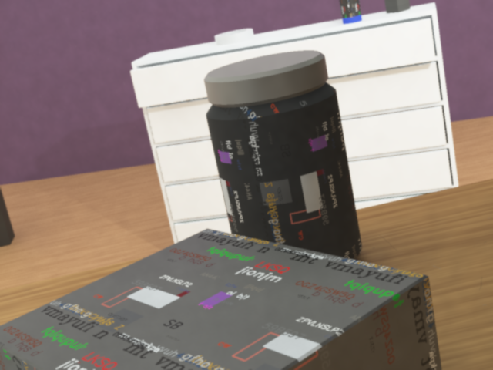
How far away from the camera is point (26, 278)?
247.1cm

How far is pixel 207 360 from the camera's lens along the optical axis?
25.3cm

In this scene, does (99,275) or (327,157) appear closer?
(327,157)

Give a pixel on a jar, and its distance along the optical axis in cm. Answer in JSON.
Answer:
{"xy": [283, 153], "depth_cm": 37.8}

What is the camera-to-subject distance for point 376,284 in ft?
0.922

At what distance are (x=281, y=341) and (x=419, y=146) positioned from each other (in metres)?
1.903

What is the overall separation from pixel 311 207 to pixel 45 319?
141 mm

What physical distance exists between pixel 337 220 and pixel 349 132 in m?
1.750

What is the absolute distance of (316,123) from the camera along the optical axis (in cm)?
38.1

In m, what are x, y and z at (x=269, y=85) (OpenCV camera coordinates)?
(0.011, -0.046, 0.372)

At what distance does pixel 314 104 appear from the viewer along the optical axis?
1.242 ft

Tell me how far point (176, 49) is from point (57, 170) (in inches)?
63.16

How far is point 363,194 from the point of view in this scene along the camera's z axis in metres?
2.172

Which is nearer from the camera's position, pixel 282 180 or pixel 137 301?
pixel 137 301

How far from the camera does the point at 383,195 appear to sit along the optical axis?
217.3 centimetres

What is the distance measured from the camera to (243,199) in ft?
1.291

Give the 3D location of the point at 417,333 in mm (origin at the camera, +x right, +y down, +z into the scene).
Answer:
(60, 52, 280)

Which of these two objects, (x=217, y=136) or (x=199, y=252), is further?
(x=217, y=136)
